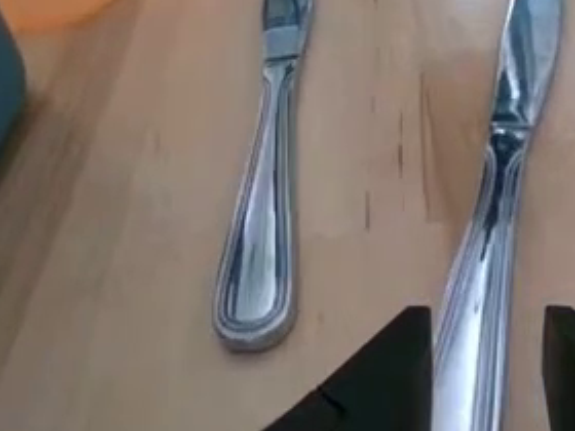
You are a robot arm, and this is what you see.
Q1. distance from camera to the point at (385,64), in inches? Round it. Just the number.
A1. 9

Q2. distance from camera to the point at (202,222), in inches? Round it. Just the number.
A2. 8

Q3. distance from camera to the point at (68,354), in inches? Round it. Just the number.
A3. 7

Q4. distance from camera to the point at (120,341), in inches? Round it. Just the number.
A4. 7

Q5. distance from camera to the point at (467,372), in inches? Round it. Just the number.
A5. 6

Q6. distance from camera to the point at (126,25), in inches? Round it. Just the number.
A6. 11

